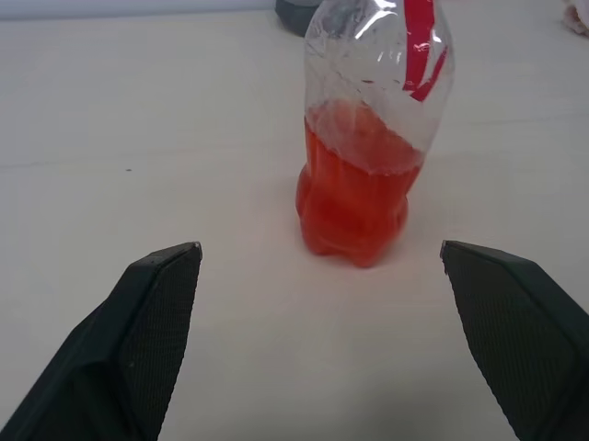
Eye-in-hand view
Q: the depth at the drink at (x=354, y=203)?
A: roughly 16 cm
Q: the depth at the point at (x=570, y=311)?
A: roughly 6 cm
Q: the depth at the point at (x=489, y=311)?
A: roughly 8 cm
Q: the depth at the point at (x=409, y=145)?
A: roughly 14 cm
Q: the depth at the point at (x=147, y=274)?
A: roughly 7 cm
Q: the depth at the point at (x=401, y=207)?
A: roughly 18 cm
